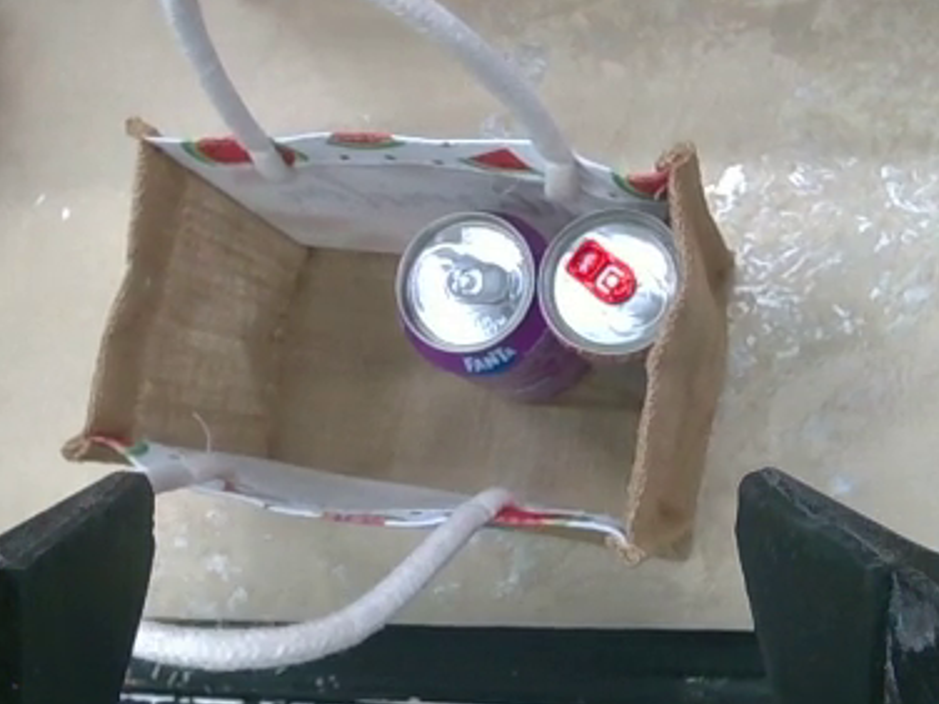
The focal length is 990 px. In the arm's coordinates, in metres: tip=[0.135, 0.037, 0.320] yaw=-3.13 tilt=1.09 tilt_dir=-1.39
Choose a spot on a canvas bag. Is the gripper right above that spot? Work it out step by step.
Canvas bag: at (265, 383)
Spot straight below the gripper: (611, 523)
Offset right in the image ≈ -0.182 m
Offset up in the image ≈ 0.074 m
Image right, in the arm's axes = (cos(yaw), sin(yaw)) = (cos(-3.13), sin(-3.13)) = (-1.000, -0.012)
Image up, in the arm's axes = (-sin(yaw), cos(yaw)) = (0.012, -1.000)
Move = offset right × image right + offset up × image up = -0.182 × (-1.000, -0.012) + 0.074 × (0.012, -1.000) = (0.183, -0.072) m
Goal = tip + move = (0.135, 0.037) + (0.183, -0.072) = (0.318, -0.035) m
Distance to move = √(0.183² + (-0.072)²) = 0.197 m
Lined up (within 0.02 m)? 0.197 ≥ 0.02, so no
